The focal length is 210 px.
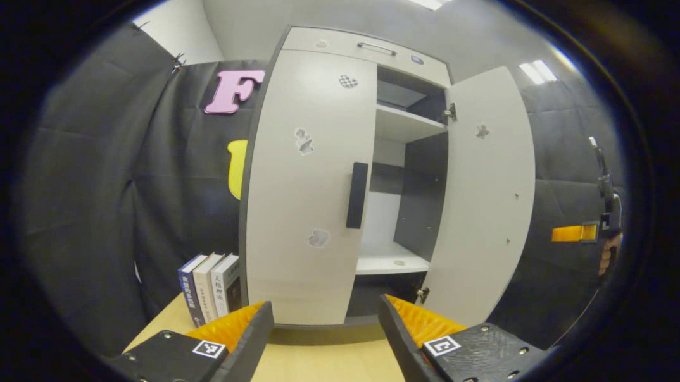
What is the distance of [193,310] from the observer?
1.300 feet

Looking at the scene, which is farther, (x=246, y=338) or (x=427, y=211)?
(x=427, y=211)

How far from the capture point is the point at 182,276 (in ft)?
1.279

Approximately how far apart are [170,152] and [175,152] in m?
0.032

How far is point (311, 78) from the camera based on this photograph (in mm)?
418

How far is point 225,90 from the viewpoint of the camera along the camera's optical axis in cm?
82.2

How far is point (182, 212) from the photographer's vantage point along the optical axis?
29.22 inches

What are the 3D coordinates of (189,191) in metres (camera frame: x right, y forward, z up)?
(-0.699, 0.758, 0.008)

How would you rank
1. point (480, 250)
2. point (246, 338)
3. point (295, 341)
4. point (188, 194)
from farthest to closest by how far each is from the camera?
point (188, 194) → point (295, 341) → point (480, 250) → point (246, 338)

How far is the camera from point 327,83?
42.7cm

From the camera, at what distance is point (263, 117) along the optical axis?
39.6 centimetres

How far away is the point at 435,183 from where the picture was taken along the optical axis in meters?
0.593

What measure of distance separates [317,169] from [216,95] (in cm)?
87.9

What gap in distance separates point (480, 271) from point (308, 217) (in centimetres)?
42.3

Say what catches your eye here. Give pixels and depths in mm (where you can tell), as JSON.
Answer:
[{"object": "wooden table", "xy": [324, 378]}, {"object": "pale double-door shoe cabinet", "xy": [362, 46]}, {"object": "dark vertical handle", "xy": [356, 195], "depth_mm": 415}]

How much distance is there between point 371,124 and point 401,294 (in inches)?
25.68

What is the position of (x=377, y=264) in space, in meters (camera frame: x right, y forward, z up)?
(0.111, 0.542, -0.239)

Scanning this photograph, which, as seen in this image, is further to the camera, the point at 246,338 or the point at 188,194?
the point at 188,194
